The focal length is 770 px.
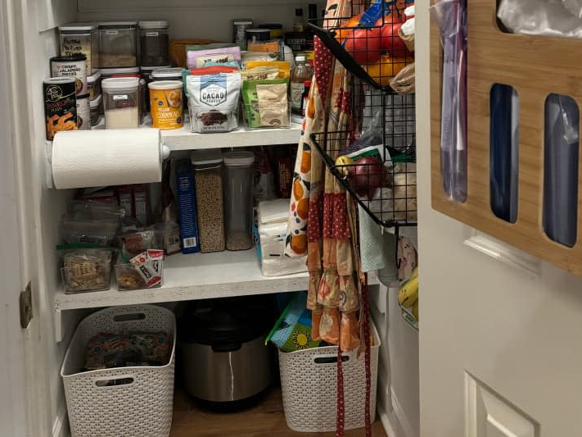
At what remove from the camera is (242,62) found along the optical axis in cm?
234

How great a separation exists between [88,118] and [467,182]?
1.64 metres

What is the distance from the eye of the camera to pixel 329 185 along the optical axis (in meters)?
1.62

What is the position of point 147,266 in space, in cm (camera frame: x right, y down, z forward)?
(-40, 13, 213)

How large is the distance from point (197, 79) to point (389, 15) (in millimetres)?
810

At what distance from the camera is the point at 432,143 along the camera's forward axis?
740 mm

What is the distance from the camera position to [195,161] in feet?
7.79

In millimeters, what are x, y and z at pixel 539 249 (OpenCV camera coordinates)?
(194, 24, 602)

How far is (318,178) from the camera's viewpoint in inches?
65.6

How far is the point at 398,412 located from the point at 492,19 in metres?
1.72

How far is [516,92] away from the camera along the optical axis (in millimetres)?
613

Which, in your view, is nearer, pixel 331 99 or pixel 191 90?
pixel 331 99

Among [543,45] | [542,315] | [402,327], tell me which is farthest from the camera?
[402,327]

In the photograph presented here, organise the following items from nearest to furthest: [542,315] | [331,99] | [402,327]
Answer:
[542,315], [331,99], [402,327]

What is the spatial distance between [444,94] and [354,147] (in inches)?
32.7

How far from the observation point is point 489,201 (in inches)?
25.9

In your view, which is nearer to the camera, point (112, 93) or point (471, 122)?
point (471, 122)

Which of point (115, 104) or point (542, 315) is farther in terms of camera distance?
point (115, 104)

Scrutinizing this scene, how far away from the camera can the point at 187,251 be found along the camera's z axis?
96.0 inches

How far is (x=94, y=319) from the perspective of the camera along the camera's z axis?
2.43 meters

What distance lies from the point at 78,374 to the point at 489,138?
1.72 m

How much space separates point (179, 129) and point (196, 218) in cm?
35

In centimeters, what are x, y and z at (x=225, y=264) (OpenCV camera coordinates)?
(-20, 14, 232)
